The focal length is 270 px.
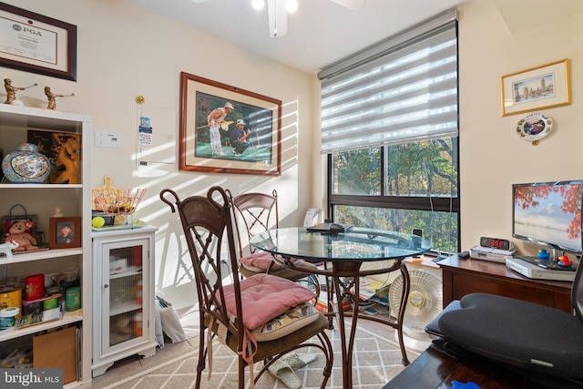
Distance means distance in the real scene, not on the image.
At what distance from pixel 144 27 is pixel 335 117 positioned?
1958 mm

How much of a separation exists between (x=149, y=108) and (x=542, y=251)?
2.89 meters

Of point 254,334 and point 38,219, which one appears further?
point 38,219

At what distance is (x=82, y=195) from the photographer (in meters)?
1.51

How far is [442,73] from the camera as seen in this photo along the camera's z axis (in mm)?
2215

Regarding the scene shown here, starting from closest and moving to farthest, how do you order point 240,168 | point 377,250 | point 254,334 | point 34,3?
1. point 254,334
2. point 377,250
3. point 34,3
4. point 240,168

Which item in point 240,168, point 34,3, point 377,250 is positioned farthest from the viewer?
point 240,168

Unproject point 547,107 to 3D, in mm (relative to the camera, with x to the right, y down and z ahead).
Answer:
(1650, -559, 1739)

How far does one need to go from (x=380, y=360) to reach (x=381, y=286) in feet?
2.89

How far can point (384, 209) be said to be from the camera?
2.76m

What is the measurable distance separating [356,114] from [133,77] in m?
2.05

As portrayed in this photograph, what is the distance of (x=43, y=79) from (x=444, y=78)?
113 inches

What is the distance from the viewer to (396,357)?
5.83 ft

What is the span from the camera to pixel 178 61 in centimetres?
228

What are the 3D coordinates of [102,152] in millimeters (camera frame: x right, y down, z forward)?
(-1349, -299, 1923)

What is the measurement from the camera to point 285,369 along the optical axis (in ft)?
5.33

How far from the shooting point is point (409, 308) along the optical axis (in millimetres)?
2010

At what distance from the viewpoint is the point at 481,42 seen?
6.61 feet

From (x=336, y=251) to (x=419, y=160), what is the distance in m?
1.67

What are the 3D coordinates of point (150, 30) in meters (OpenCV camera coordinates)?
(-1.12, -1.31, 2.14)

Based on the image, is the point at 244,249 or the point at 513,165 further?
the point at 244,249

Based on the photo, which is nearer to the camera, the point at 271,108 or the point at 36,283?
the point at 36,283

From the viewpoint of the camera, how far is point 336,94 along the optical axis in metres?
3.05
